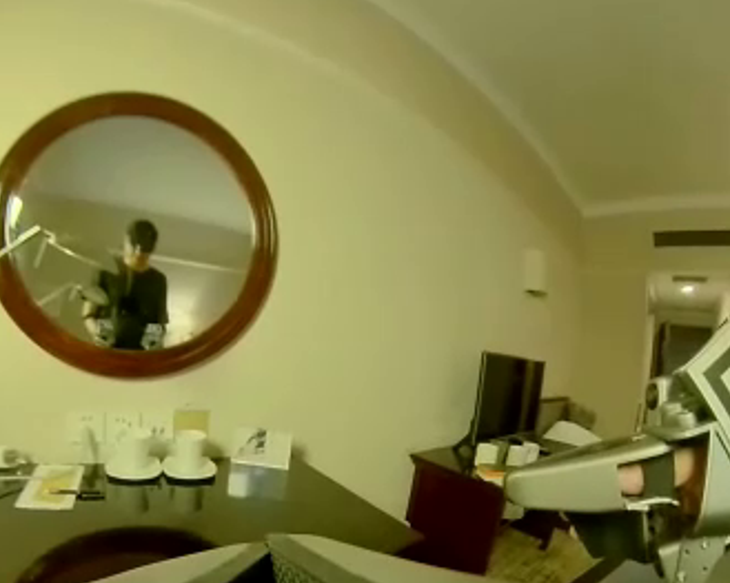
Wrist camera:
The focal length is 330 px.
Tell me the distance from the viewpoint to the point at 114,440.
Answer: 63.7 cm
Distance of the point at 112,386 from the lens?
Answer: 66.0 cm
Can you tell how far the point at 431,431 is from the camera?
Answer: 152.1 cm
